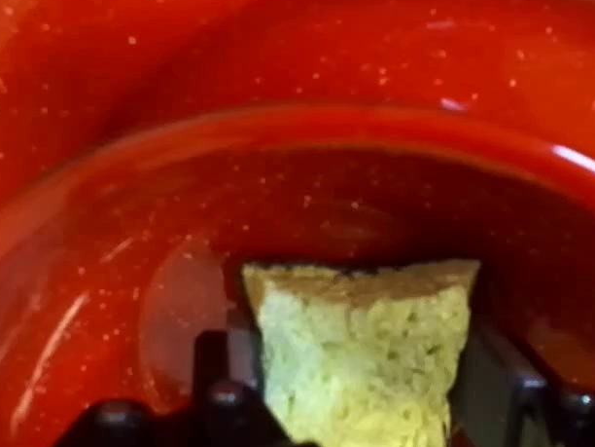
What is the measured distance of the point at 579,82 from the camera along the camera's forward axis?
0.516 ft

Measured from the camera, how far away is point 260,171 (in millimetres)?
157

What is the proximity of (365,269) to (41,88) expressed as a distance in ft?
0.264

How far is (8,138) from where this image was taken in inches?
5.39

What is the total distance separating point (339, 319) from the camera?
5.95 inches

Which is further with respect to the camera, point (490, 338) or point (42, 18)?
point (490, 338)

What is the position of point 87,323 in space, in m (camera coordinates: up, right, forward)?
(-0.024, -0.051, 0.168)

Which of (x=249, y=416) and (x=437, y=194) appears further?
(x=437, y=194)

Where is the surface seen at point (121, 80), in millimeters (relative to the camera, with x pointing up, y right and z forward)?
(28, -34, 138)

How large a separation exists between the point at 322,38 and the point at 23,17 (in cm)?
5.7

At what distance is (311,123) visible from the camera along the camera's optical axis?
0.402 feet

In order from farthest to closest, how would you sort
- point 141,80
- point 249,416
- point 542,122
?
point 542,122 > point 141,80 > point 249,416

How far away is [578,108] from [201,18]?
8.1 centimetres

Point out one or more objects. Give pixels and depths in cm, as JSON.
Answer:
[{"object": "sponge", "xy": [373, 361], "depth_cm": 15.4}]

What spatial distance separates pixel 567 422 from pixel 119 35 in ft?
0.338

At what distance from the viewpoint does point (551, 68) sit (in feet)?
0.510

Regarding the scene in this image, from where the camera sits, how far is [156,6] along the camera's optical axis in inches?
5.15

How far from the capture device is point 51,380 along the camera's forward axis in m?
0.167
